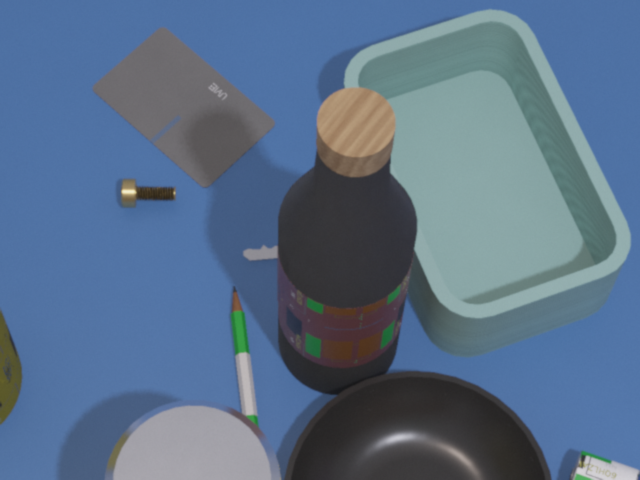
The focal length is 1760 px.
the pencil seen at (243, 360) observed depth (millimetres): 866
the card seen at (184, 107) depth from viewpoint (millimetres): 929
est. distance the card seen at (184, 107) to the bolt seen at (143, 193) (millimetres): 59
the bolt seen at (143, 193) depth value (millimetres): 898
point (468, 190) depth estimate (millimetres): 910
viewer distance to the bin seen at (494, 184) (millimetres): 912
